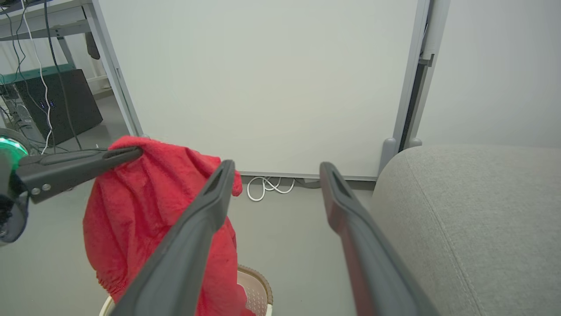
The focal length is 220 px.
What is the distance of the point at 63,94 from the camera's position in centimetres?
154.3

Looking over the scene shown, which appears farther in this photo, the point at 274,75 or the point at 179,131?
the point at 179,131

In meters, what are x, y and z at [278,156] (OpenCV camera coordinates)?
(0.001, 0.001, 0.827)

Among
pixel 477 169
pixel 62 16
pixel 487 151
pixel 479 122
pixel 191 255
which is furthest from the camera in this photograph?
pixel 62 16

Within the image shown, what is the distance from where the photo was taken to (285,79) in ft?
2.23

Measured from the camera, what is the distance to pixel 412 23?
0.55m

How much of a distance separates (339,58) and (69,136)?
207.6cm

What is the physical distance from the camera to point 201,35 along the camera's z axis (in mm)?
654

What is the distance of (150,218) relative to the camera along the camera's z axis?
0.18 m

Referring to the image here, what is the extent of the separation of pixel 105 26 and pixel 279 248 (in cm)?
92.2

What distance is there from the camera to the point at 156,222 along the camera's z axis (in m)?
0.19

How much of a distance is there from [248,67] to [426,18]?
20.19 inches

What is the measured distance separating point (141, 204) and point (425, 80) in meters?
0.74

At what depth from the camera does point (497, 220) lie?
9.66 inches

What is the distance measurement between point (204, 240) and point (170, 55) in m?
0.80

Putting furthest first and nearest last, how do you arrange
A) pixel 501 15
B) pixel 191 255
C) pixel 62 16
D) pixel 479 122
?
pixel 62 16 > pixel 479 122 > pixel 501 15 > pixel 191 255

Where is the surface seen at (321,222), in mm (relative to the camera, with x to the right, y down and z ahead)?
(148, 224, 720)

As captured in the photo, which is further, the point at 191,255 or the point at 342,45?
the point at 342,45

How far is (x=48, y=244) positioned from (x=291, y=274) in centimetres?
85.5

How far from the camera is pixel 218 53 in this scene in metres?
0.67

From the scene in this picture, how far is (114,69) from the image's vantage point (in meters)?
0.76

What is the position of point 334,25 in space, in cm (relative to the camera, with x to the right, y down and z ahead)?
(15.5, -36.3, 58.3)

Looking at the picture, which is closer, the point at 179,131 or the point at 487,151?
the point at 487,151
